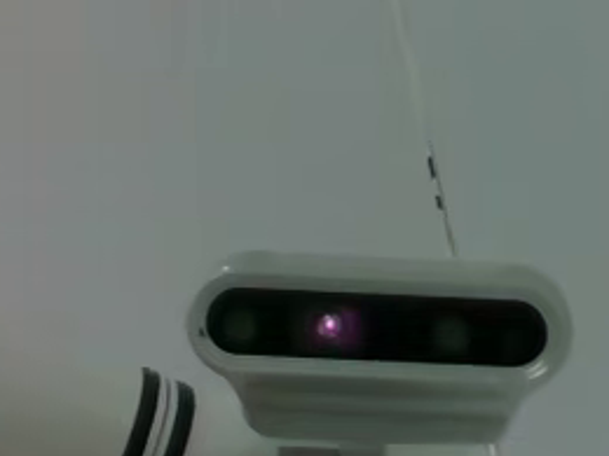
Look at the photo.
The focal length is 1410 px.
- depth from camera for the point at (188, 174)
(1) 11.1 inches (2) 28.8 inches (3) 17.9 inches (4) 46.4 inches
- (2) 28.8 inches
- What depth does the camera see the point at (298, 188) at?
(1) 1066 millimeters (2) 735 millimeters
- (2) 735 millimeters
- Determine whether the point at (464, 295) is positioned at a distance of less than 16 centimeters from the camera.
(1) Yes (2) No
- (2) No
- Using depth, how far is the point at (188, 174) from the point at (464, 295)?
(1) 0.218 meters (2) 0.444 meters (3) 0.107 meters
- (2) 0.444 meters
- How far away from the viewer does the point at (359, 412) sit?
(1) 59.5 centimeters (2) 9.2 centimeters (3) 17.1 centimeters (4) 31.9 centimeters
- (4) 31.9 centimeters
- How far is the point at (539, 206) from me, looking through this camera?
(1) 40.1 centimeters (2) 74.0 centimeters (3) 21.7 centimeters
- (2) 74.0 centimeters
